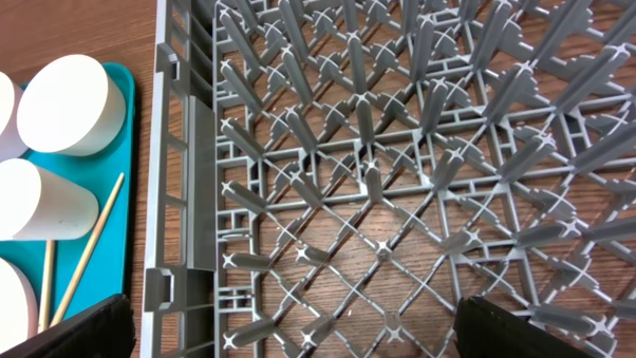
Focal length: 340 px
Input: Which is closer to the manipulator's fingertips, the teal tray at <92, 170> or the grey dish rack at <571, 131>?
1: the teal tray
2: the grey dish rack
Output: 2: the grey dish rack
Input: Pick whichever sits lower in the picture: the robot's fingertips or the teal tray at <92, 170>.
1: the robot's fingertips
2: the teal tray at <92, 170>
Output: 1: the robot's fingertips
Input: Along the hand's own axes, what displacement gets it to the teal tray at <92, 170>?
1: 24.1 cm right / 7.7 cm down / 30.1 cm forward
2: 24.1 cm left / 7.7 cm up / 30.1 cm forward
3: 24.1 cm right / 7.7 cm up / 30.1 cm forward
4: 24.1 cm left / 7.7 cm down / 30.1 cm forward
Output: 4: 24.1 cm left / 7.7 cm down / 30.1 cm forward
